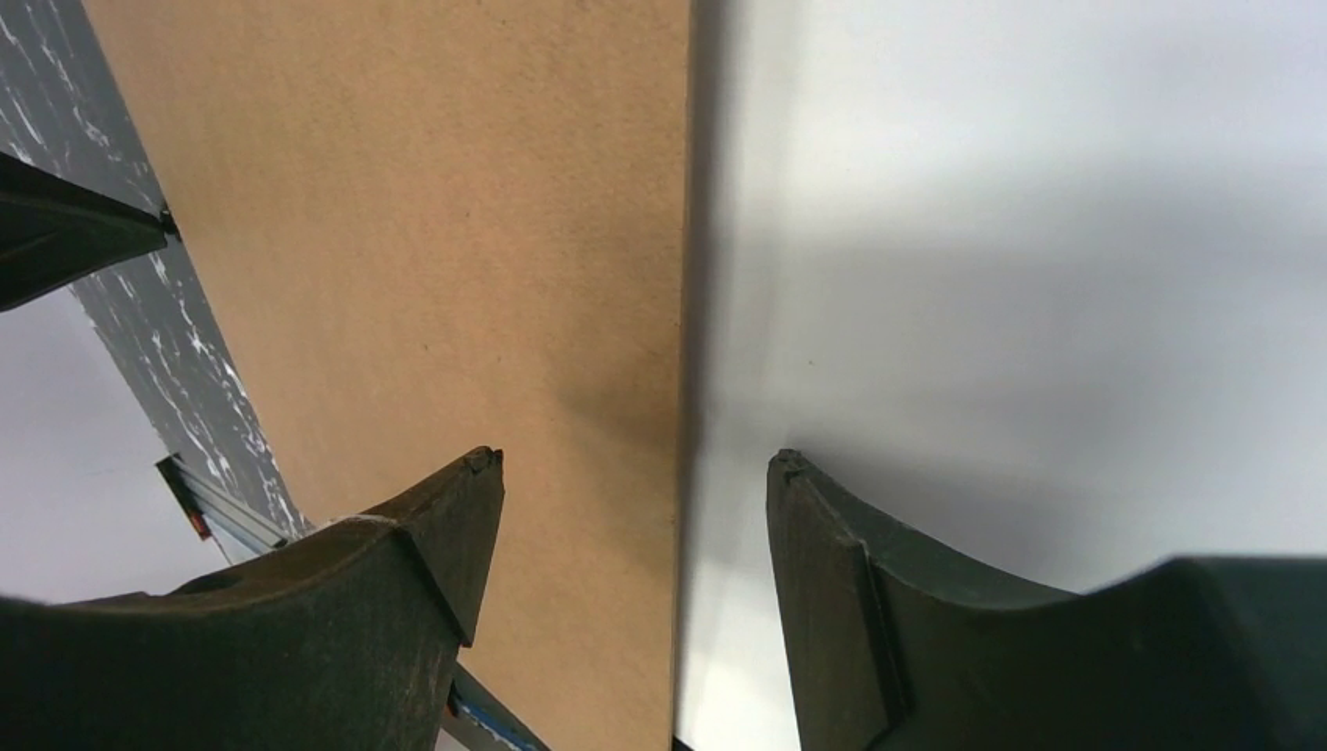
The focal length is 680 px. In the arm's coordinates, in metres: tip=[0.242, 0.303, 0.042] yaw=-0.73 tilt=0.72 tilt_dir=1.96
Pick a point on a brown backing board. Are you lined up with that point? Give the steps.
Brown backing board: pixel (417, 155)
Where the gripper would land if lowered vertically: (661, 436)
Gap right in the image: about -0.078 m
Gap up in the image: about 0.051 m
Image right, in the arm's axes = (cos(yaw), sin(yaw)) = (cos(-0.73), sin(-0.73)) = (0.745, -0.667)
Image up, in the arm's axes = (-sin(yaw), cos(yaw)) = (0.667, 0.745)
Move = gap right * image right + gap up * image up = -0.078 * (0.745, -0.667) + 0.051 * (0.667, 0.745) = (-0.024, 0.090) m
Goal = tip + move = (0.242, 0.303) + (-0.024, 0.090) = (0.218, 0.393) m
Length of the move = sqrt((-0.024)^2 + 0.090^2) = 0.093 m
Lined up (within 0.02 m)? 0.093 >= 0.02, so no
